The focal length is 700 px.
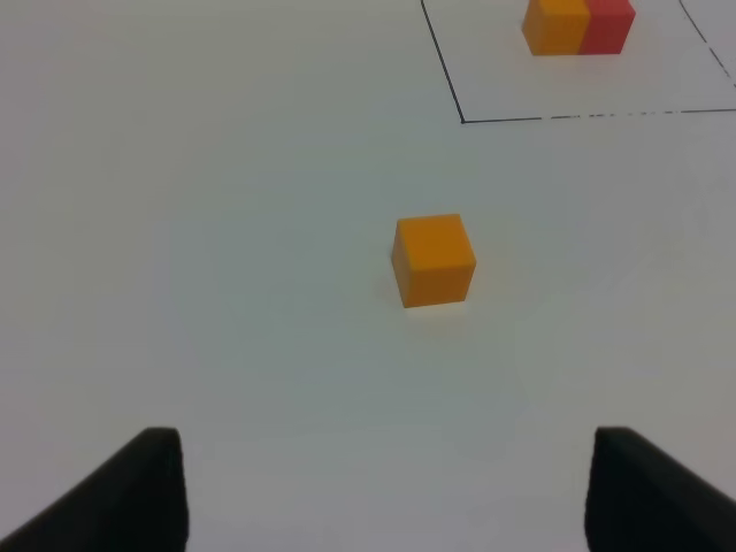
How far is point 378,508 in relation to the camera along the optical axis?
341 millimetres

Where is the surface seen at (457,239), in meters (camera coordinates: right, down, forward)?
(0.052, -0.019, 0.405)

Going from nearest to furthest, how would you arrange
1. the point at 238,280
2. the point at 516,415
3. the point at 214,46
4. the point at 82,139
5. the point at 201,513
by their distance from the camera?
the point at 201,513 < the point at 516,415 < the point at 238,280 < the point at 82,139 < the point at 214,46

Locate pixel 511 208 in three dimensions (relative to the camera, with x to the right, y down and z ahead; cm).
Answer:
(9.7, -4.3, 47.0)

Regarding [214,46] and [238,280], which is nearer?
[238,280]

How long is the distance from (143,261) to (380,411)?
0.173 m

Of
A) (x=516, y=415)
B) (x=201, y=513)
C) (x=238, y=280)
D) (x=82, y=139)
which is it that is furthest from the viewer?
(x=82, y=139)

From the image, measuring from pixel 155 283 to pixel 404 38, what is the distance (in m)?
0.304

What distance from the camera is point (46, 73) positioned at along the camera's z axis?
1.754 feet

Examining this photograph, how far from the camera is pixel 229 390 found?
37.7 cm

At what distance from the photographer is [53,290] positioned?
41.2 centimetres

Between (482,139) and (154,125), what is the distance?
9.31 inches

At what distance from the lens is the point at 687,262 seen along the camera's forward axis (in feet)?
1.468

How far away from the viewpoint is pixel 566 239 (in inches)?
17.91

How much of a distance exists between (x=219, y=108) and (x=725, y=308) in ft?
1.205

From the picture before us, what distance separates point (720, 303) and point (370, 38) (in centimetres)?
33.6

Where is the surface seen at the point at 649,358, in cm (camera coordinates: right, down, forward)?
(16.1, 4.9, 40.2)

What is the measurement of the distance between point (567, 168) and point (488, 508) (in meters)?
0.257

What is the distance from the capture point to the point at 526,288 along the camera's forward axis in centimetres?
42.9

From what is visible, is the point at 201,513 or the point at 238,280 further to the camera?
the point at 238,280

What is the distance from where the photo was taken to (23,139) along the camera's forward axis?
48.9 cm

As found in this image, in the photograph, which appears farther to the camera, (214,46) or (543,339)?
(214,46)

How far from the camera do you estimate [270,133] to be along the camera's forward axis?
50.5 centimetres
